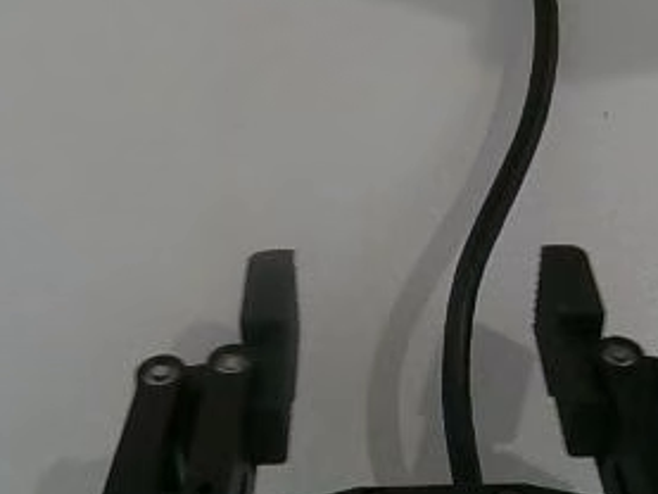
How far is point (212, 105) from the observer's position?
0.717 ft

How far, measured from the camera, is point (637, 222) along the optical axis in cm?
19.7

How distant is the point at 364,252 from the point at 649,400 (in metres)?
0.07

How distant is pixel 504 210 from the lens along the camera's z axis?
0.20 meters

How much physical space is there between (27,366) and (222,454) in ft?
0.27

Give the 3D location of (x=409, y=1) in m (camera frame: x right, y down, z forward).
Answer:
(0.020, -0.059, 0.223)

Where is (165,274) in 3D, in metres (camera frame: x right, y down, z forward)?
(-0.035, 0.006, 0.206)

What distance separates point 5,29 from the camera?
0.761 feet

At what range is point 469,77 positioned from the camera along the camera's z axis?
0.21 meters

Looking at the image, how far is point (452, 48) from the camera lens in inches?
8.53

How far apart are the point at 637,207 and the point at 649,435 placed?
71 millimetres

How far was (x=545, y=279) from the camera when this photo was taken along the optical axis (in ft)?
0.55

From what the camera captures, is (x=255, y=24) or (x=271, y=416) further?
(x=255, y=24)

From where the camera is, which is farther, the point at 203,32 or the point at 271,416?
the point at 203,32

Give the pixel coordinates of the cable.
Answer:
(530,124)

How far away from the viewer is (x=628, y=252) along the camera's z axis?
195mm

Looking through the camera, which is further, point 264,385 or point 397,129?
point 397,129
